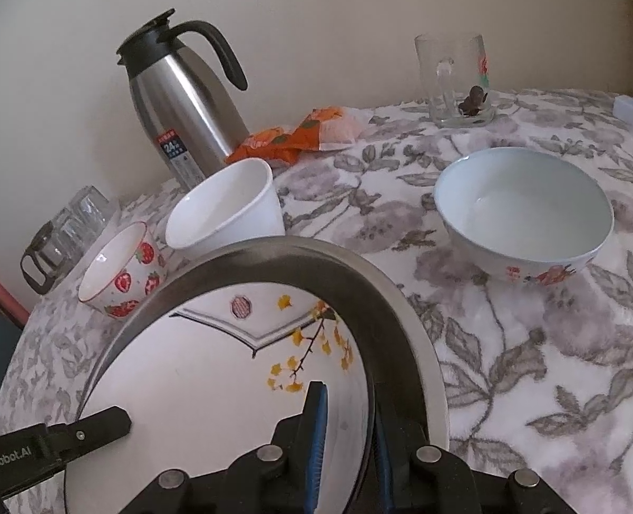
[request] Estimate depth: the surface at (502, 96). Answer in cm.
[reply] 37.6 centimeters.
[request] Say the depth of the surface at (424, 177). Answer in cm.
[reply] 29.0 centimeters.
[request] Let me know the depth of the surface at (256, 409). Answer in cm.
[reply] 15.5 centimeters.
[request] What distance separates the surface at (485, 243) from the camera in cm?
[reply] 19.1 centimeters.
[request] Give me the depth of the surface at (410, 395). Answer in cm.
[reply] 10.5 centimeters.
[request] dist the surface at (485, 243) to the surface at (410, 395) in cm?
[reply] 13.0 centimeters.
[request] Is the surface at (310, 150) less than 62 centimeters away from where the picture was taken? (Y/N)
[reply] Y.
